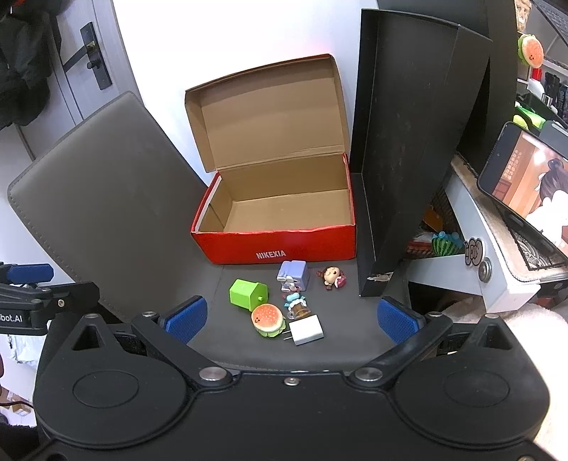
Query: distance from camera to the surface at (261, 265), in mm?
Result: Estimated at 539 millimetres.
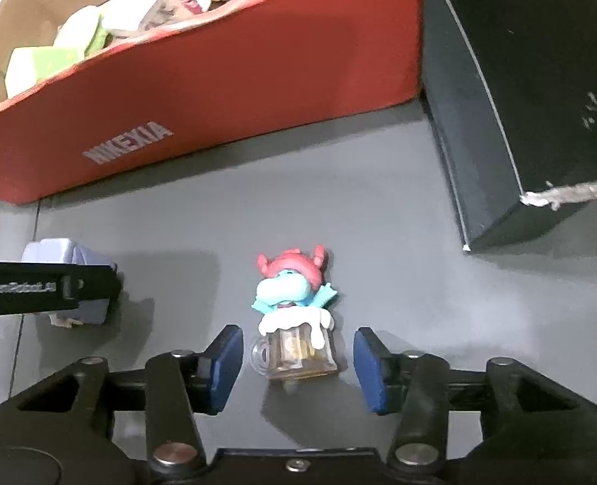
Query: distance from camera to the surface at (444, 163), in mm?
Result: Estimated at 193 millimetres.
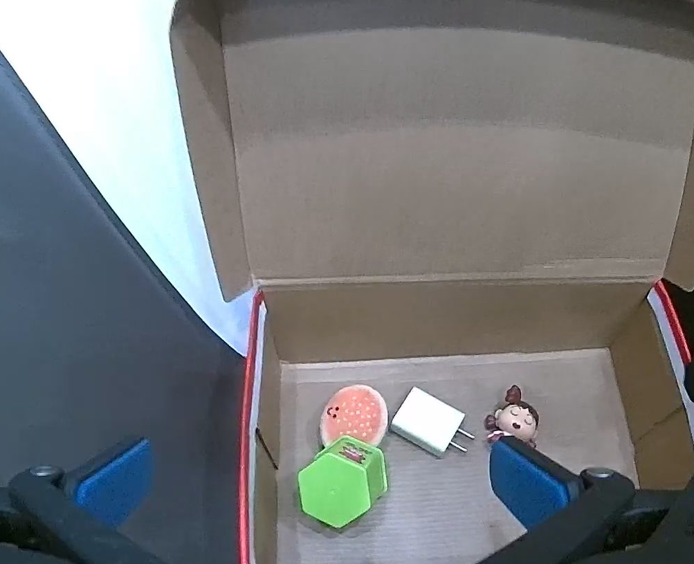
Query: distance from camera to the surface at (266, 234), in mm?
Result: Estimated at 331 millimetres.
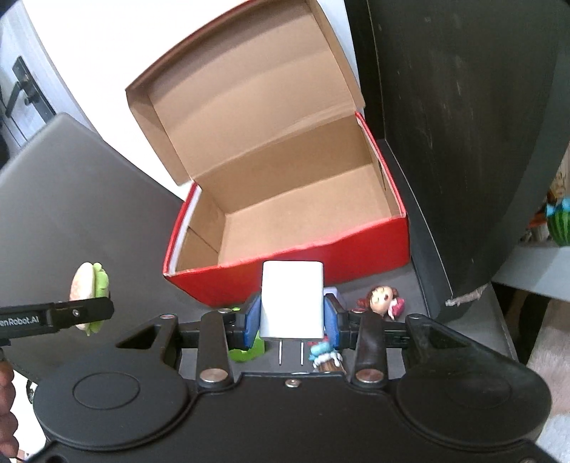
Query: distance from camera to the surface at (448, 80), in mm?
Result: Estimated at 174 millimetres.
